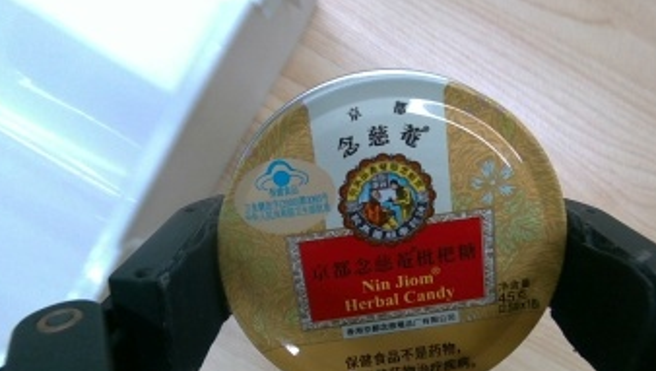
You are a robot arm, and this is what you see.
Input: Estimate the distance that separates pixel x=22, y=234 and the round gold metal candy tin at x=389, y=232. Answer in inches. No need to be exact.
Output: ~10 inches.
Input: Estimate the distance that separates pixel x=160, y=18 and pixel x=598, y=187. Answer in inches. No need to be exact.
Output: ~10 inches.
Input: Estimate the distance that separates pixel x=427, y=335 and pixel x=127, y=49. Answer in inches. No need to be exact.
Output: ~9 inches.
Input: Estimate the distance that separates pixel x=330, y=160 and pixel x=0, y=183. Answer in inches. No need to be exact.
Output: ~10 inches.
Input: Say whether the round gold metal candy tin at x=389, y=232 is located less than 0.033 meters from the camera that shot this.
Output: No.
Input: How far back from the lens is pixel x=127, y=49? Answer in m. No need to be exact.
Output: ~0.23 meters.
